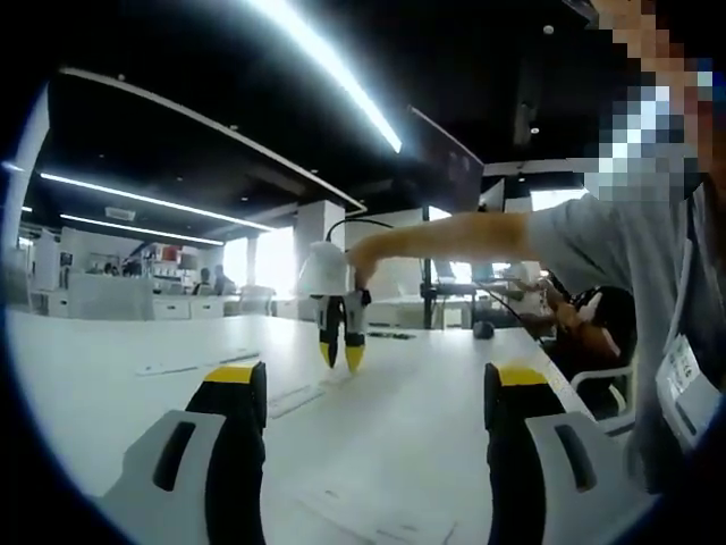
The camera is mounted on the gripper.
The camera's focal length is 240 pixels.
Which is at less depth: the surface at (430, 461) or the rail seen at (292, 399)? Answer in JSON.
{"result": "surface at (430, 461)"}
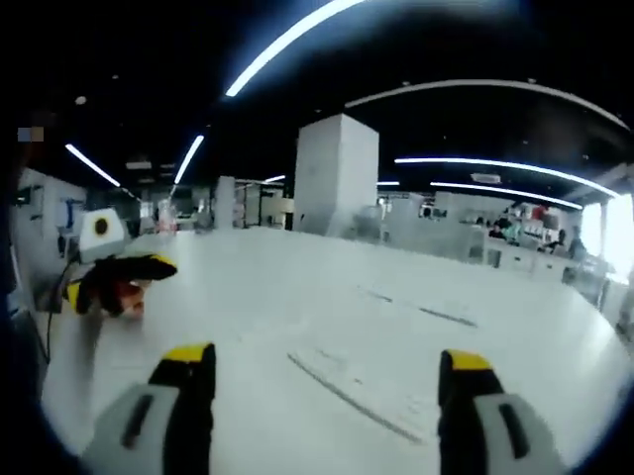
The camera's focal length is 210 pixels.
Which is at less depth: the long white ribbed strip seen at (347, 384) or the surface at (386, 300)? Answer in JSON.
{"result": "long white ribbed strip seen at (347, 384)"}
